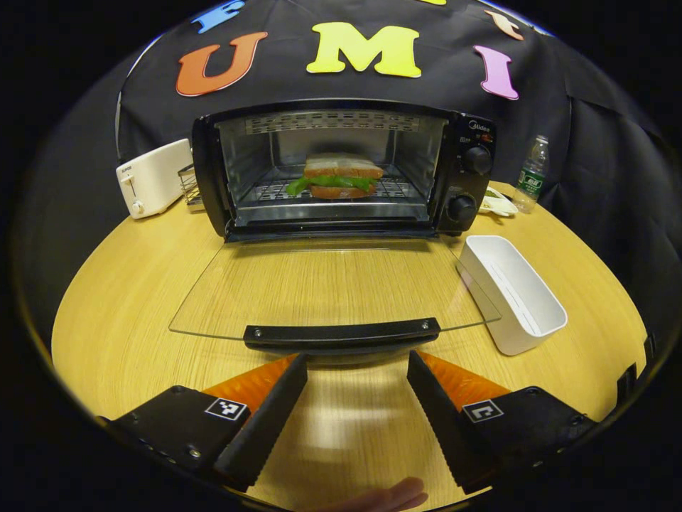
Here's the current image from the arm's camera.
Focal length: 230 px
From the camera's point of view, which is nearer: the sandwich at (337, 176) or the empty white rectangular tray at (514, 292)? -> the empty white rectangular tray
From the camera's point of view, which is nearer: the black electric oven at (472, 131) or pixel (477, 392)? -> pixel (477, 392)
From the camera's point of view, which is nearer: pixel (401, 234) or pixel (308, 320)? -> pixel (308, 320)
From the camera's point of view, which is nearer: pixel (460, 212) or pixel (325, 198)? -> pixel (460, 212)
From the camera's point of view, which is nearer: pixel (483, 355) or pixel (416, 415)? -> pixel (416, 415)
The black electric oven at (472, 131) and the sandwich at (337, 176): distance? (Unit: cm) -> ~17.1 cm
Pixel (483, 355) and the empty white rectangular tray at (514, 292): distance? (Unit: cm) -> ~9.3 cm
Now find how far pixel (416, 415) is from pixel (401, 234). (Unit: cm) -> Around 21.4 cm.
